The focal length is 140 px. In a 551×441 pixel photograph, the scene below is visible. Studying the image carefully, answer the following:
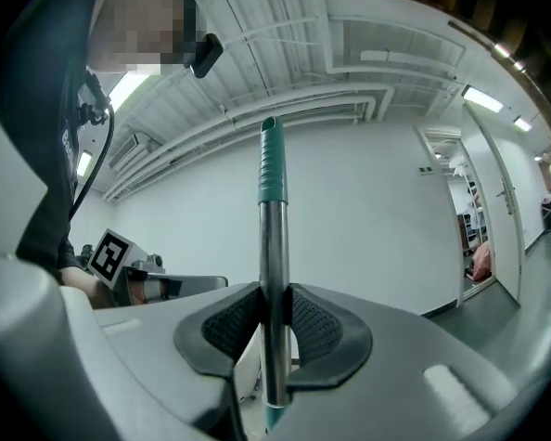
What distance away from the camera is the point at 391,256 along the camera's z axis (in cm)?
97.9

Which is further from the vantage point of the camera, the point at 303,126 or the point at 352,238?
the point at 303,126

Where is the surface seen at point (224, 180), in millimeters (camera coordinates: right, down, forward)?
(-624, -479, 1594)

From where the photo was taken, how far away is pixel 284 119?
132.5cm

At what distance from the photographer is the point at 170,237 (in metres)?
1.687

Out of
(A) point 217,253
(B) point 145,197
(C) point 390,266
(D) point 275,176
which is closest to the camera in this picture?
(D) point 275,176

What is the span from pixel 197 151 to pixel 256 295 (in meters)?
2.153

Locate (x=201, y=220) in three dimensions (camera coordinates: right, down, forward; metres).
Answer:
(-0.889, 0.007, 1.574)

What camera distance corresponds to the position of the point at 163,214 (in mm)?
1808

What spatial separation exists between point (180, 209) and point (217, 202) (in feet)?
2.172

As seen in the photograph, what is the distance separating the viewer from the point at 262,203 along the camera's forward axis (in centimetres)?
10.4

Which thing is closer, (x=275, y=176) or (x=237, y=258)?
(x=275, y=176)

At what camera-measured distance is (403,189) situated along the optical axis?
103.2cm

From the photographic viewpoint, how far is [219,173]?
163.5cm

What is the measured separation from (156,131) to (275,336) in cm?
254.6

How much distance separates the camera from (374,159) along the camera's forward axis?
1.157m

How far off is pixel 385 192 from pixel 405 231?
1.307 feet

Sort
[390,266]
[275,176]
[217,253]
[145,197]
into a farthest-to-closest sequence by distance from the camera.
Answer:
[145,197] > [217,253] > [390,266] > [275,176]

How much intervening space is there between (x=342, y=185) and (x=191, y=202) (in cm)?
180.5

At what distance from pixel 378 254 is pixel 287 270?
4.220 ft

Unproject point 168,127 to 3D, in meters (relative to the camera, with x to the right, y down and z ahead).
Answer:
(-1.503, -1.274, 1.426)

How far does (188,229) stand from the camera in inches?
63.35

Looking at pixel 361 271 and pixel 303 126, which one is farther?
pixel 303 126
